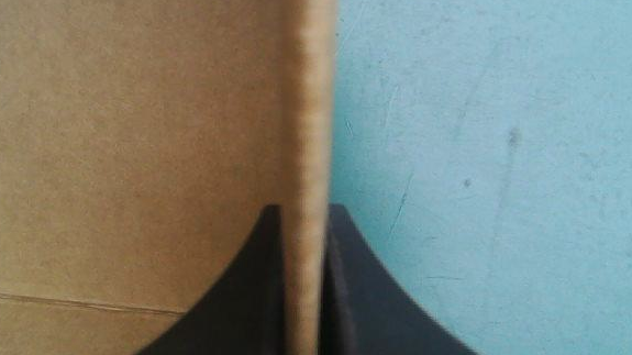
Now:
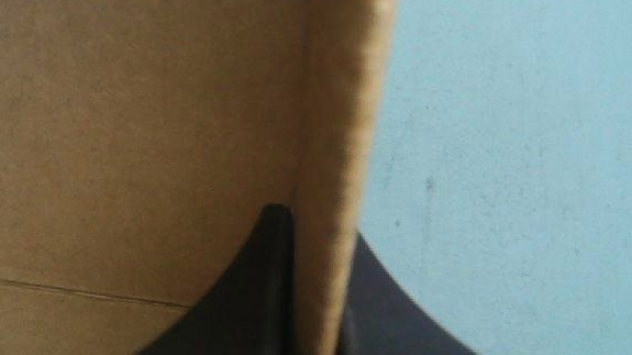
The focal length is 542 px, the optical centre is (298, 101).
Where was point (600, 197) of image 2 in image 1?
out of view
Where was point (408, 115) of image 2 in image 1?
[491, 49]
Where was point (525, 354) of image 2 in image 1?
[621, 350]
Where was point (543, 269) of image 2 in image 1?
out of view
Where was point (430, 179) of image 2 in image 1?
[514, 130]
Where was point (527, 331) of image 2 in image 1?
[625, 323]
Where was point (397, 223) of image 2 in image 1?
[466, 183]
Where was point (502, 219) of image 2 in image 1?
[608, 184]
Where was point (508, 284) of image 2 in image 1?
[607, 265]
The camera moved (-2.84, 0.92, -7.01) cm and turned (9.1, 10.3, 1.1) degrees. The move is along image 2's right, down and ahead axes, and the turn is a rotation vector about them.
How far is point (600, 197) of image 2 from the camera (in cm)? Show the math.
In image 1: out of view, so can't triangulate
Depth ≈ 40.7 cm
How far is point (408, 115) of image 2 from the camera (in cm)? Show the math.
In image 1: (491, 49)
Lens distortion: small
Without the rotation = (491, 49) rotated by (-9.1, -10.3, -1.1) degrees = (386, 133)
Disparity in x = 386 − 408 = -22 px
Pixels from centre = 386 − 298 = 88 px
Depth = (focal length × move right − pixels from centre × move ahead) ÷ disparity = (542 × (-2.84) − 88 × (-7.01)) ÷ (-22) = (-1539.28 − (-616.88)) ÷ (-22) = -922.4 ÷ (-22) = 41.9 cm
